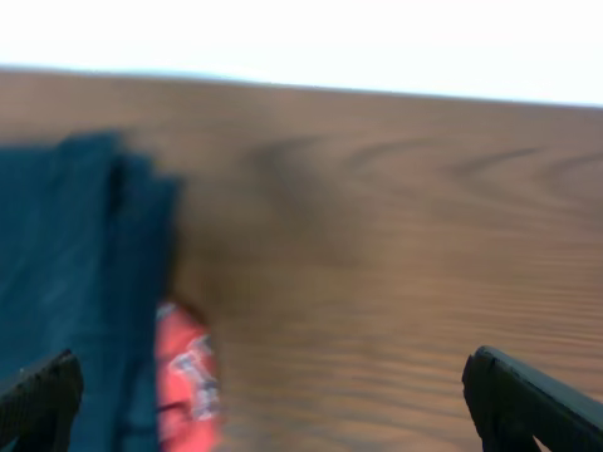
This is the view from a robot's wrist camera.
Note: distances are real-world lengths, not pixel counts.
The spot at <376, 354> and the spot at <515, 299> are 14.2 cm apart.
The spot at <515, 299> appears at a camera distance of 37.7 cm.
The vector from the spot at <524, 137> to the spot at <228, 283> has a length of 35.8 cm.
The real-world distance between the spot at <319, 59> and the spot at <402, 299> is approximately 24.9 cm.
